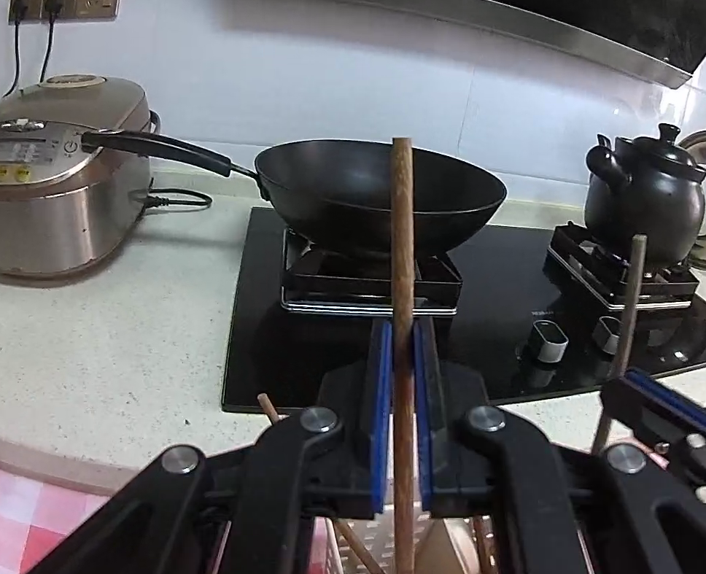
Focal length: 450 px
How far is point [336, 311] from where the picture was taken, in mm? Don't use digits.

Five hundred twenty-two millimetres.

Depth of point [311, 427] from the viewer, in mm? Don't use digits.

Eighty-one millimetres.

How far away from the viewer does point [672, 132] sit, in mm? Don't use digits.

Five hundred forty-eight millimetres.

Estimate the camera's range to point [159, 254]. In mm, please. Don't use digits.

Five hundred eighty-six millimetres.

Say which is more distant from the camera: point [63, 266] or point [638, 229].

Point [638, 229].

